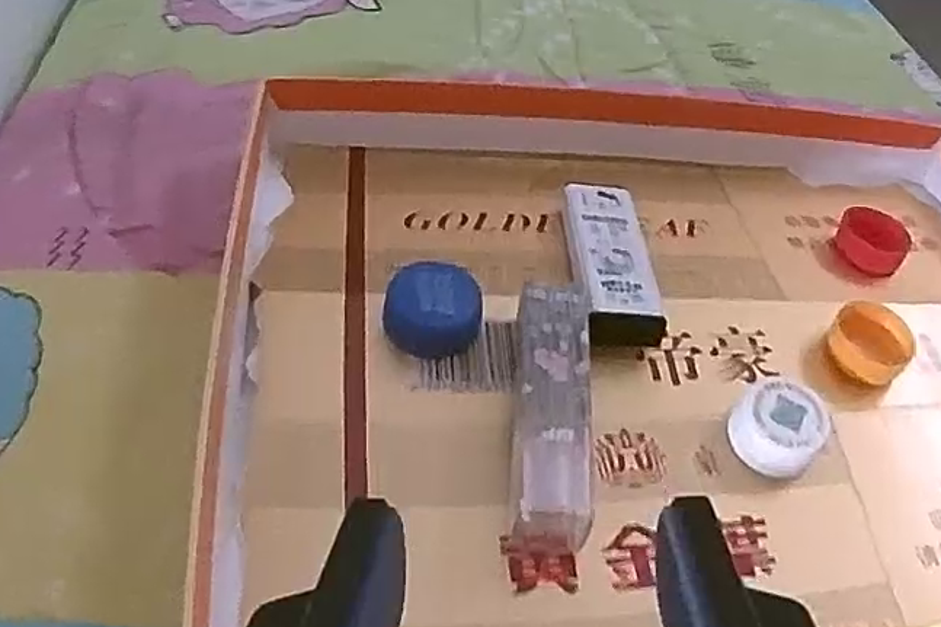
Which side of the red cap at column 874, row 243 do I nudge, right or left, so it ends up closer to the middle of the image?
right
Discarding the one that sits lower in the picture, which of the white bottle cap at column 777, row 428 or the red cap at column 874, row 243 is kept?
the red cap
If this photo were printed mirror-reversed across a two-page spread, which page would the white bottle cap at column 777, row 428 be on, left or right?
left
